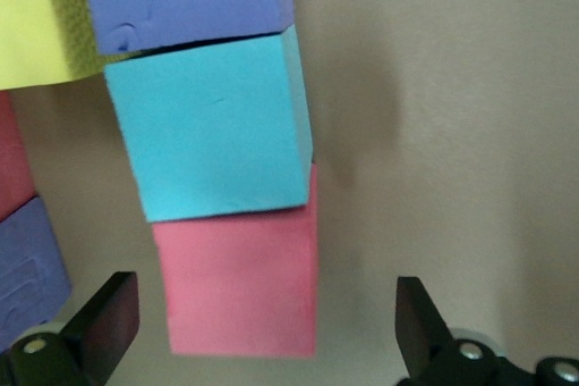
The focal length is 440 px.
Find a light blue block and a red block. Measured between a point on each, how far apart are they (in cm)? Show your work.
Light blue block: at (215, 122), depth: about 14.7 cm
Red block: at (240, 271), depth: about 16.1 cm
Gap across the image: about 5.5 cm
Depth gap = 16.1 - 14.7 = 1.4 cm
Distance = sqrt(gap across the image^2 + depth gap^2) = sqrt(5.5^2 + 1.4^2) = 5.7 cm
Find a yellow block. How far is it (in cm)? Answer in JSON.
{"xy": [9, 7], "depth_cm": 14.3}
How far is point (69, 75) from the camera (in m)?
0.149
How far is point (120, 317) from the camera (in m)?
0.136
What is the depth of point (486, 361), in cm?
10.1
